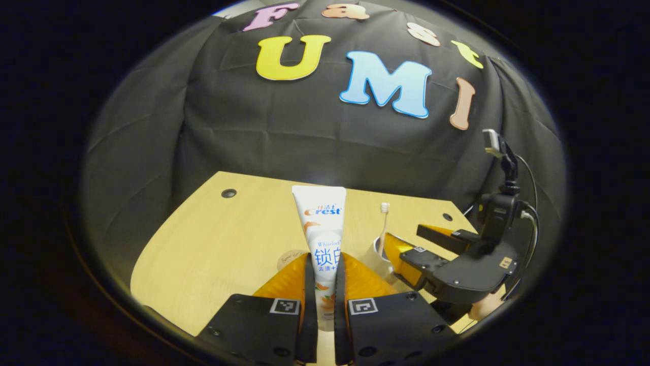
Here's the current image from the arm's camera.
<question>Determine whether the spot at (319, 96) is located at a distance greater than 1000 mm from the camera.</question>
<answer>No.</answer>
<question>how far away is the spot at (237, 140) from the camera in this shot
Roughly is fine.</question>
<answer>731 mm.</answer>
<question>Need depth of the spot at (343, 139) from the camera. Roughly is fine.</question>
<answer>727 mm.</answer>
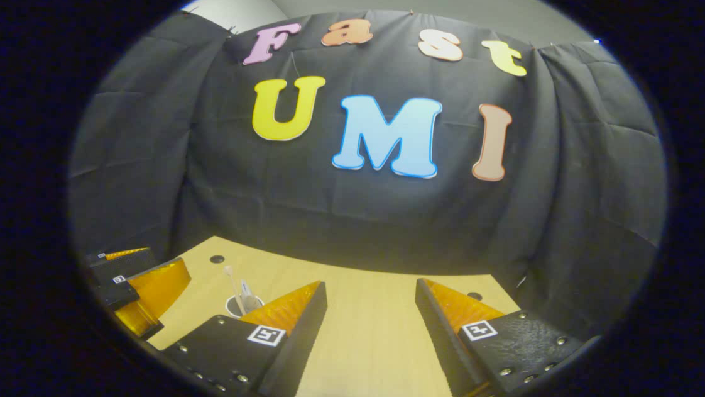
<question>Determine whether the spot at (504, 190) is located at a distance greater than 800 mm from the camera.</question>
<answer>No.</answer>
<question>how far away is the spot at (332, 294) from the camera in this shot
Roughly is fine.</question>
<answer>485 mm.</answer>
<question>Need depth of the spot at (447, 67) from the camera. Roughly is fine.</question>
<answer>557 mm.</answer>
